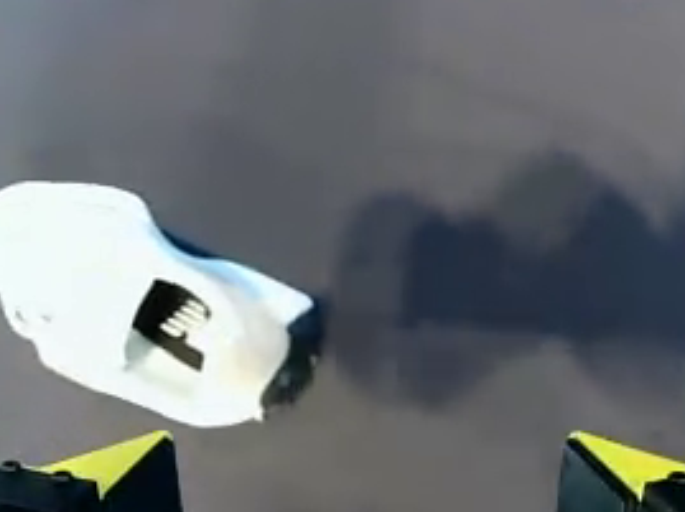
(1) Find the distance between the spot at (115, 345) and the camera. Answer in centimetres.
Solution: 30.2
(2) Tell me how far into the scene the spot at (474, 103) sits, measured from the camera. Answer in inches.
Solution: 13.6
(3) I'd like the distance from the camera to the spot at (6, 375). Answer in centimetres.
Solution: 40.8
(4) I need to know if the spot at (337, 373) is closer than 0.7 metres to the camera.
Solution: Yes
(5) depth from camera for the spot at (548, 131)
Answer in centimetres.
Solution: 33.8
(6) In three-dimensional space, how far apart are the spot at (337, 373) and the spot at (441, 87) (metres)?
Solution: 0.206
